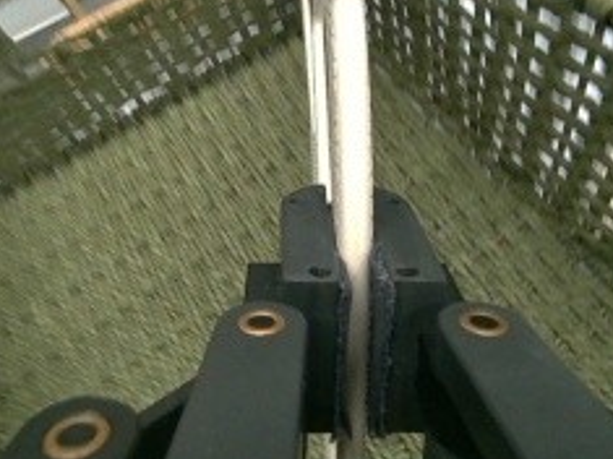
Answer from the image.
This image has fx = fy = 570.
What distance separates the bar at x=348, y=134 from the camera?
Its depth is about 8.7cm.
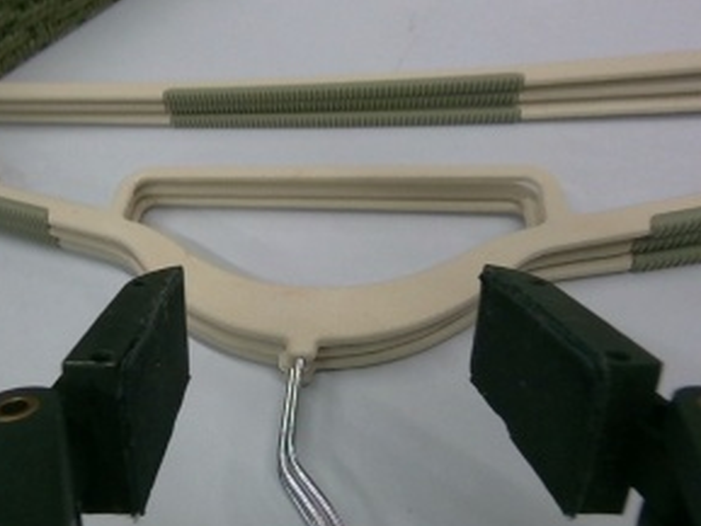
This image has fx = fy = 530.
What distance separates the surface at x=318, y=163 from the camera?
Its depth is about 21.4cm.
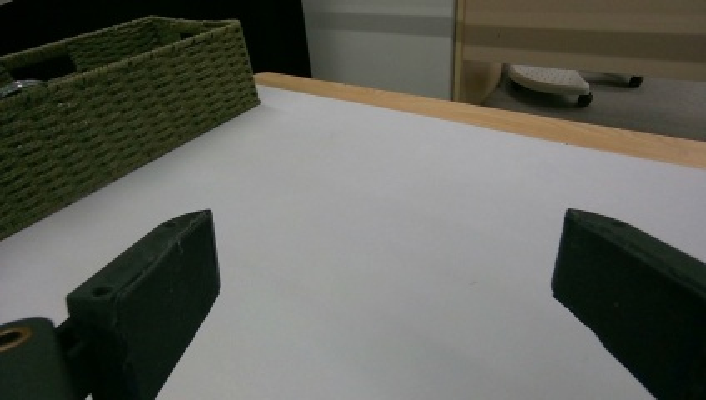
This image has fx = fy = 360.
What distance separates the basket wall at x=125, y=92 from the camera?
Its depth is about 41.3cm.
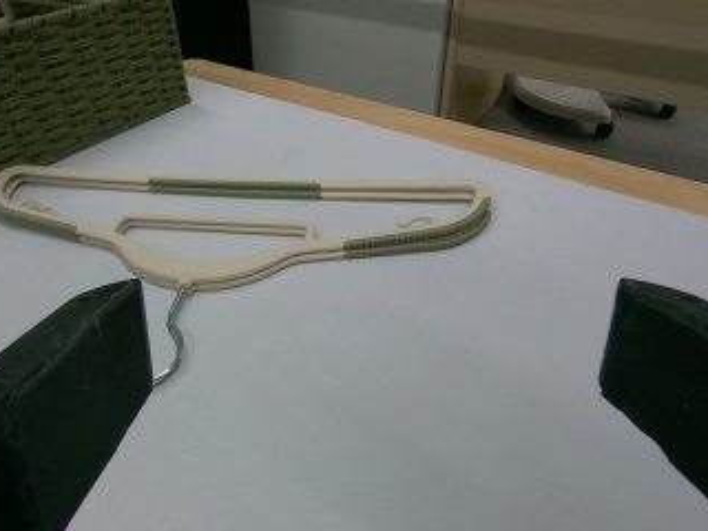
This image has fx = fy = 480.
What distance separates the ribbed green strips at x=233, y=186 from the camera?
Its depth is about 39.9cm.
